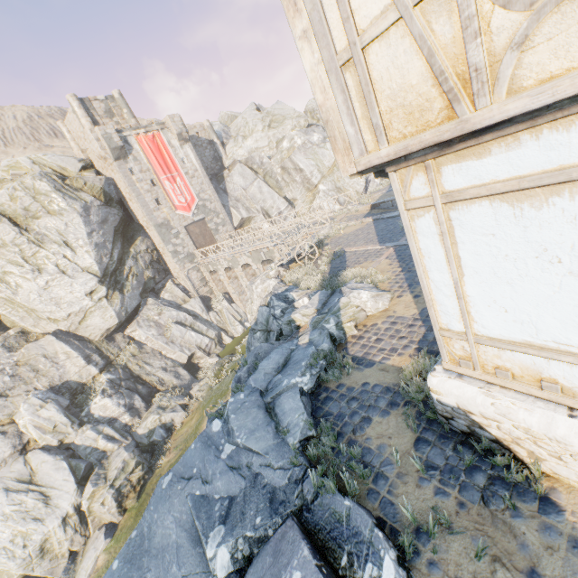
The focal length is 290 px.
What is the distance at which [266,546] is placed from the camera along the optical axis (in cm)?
356

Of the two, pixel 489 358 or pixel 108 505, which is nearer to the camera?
pixel 489 358

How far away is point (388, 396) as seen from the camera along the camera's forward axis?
5.42 m

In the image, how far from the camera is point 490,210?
268cm

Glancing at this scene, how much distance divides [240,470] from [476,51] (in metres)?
6.11

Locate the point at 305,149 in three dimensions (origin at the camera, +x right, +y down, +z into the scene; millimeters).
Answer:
(2168, -18105, 37500)

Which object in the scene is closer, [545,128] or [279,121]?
[545,128]

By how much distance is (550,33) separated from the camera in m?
1.75

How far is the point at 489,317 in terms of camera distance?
327cm

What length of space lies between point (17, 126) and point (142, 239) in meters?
78.0

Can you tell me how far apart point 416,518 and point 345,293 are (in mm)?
5804

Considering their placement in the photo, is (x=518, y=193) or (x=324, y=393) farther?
(x=324, y=393)

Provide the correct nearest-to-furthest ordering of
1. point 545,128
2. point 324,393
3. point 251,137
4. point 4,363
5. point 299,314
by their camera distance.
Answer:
point 545,128, point 324,393, point 299,314, point 4,363, point 251,137

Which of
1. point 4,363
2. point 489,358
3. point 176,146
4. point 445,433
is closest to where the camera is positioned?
point 489,358

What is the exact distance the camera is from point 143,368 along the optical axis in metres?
25.2

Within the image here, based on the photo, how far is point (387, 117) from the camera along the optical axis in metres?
2.74

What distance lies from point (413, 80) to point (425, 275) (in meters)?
2.09

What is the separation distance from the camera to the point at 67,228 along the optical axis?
24359mm

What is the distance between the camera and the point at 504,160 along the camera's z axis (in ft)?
7.89

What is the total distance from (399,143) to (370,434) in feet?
14.5

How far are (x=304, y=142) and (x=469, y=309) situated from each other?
3934cm

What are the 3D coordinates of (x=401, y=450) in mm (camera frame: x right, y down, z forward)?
(1726, 2475, 4438)

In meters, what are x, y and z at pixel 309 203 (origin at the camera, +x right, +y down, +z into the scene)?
(2.69, -11.30, 38.28)
